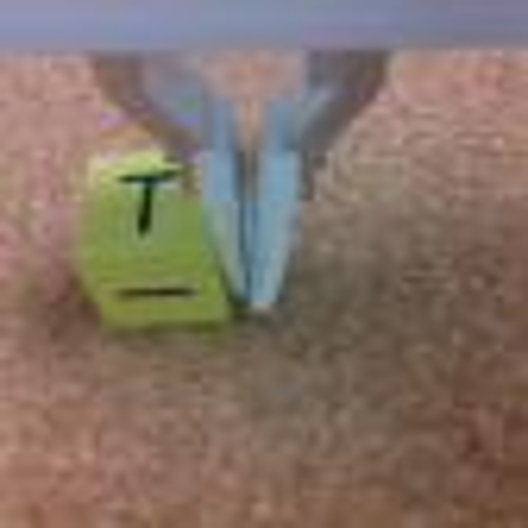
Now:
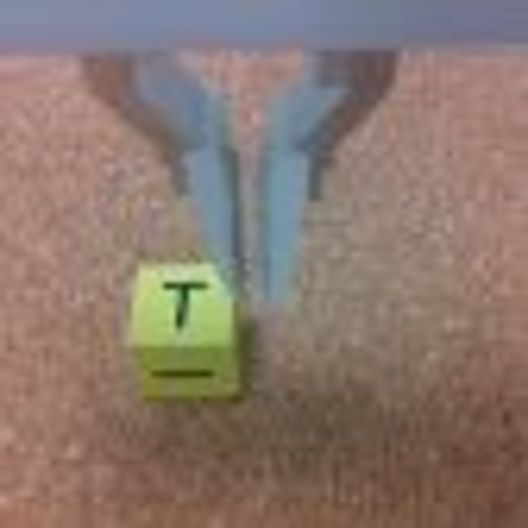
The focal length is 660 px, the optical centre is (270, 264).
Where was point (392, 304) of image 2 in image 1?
hidden
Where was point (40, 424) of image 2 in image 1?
out of view
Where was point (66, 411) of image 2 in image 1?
out of view
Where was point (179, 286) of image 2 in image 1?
moved
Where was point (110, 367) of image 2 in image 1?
out of view
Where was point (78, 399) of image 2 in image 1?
out of view
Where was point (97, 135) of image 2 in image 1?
out of view
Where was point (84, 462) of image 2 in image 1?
out of view
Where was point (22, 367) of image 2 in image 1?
out of view
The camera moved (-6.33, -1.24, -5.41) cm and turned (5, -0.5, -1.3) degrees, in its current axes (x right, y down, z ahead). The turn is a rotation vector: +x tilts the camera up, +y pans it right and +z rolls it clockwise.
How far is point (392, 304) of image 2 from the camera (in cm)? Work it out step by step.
In image 1: hidden, so can't triangulate
Depth ≈ 26.5 cm
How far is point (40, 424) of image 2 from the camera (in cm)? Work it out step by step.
In image 1: out of view, so can't triangulate
Depth ≈ 23.4 cm
